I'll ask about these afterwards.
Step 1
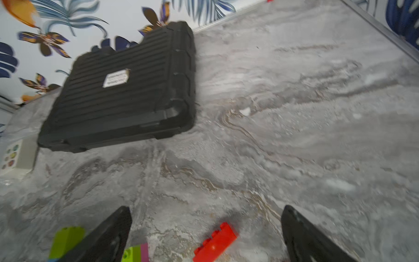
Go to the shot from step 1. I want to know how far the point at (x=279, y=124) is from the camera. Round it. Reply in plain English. The estimated depth of the point at (x=279, y=124) from the camera is 29cm.
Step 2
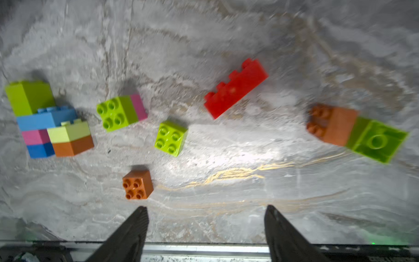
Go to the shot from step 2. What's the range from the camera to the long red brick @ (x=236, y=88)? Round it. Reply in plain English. Along the camera's viewing axis, the long red brick @ (x=236, y=88) is 15cm out.
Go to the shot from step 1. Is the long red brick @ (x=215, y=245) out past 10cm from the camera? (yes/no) yes
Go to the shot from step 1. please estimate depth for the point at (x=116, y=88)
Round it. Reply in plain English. The depth of the point at (x=116, y=88) is 35cm.
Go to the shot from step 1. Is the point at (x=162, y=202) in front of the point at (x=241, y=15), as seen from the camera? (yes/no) yes
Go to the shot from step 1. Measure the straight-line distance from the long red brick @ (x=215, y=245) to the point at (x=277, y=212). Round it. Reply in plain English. The estimated distance from the point at (x=277, y=212) to the long red brick @ (x=215, y=245) is 10cm.
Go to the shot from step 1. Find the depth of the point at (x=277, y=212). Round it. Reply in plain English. The camera sees the point at (x=277, y=212) at a depth of 24cm.
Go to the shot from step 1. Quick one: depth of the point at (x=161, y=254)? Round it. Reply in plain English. The point at (x=161, y=254) appears at a camera distance of 25cm.
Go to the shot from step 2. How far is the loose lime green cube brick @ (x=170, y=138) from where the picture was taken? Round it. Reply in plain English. The loose lime green cube brick @ (x=170, y=138) sits 19cm from the camera.
